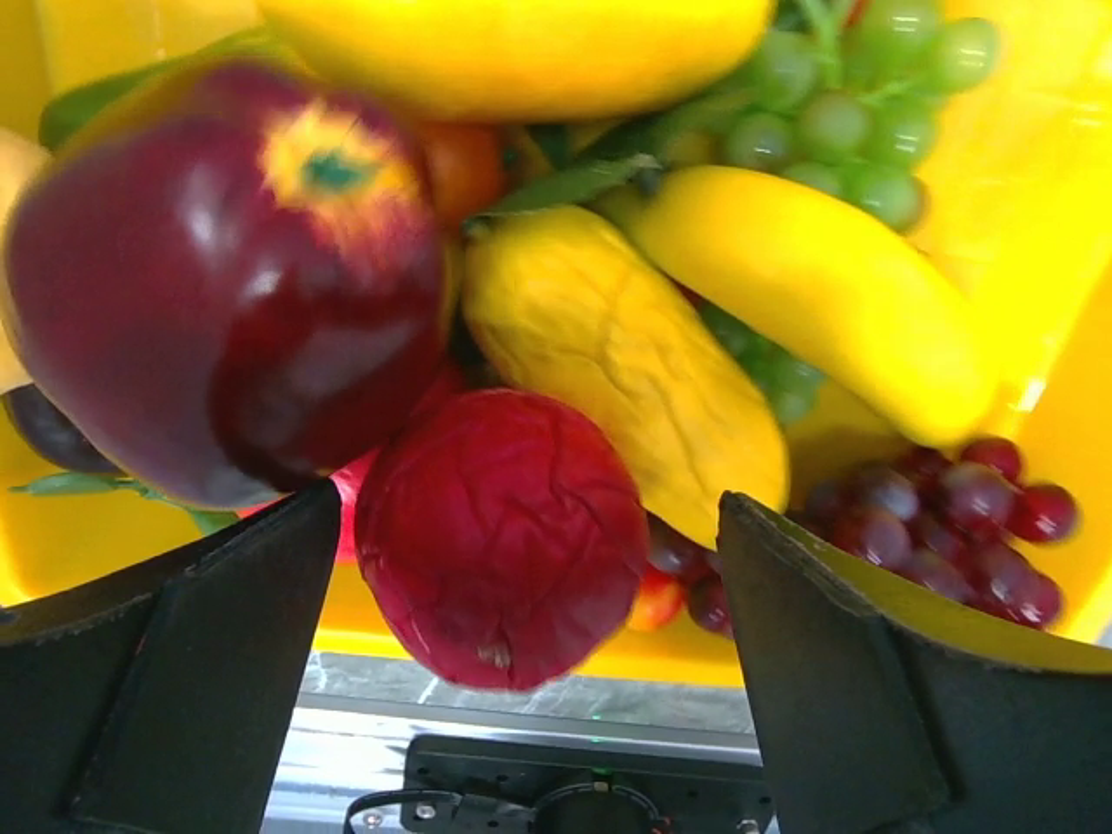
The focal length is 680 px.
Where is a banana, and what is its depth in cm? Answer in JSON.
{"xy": [808, 287], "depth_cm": 16.2}
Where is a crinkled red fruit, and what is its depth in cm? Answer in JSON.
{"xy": [501, 539], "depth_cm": 13.1}
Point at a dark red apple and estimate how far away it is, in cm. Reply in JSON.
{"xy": [226, 278], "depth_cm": 10.3}
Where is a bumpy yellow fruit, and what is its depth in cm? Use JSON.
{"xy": [598, 357], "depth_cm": 16.5}
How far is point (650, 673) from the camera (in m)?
0.239
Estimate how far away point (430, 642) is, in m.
0.139
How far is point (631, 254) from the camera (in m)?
0.168
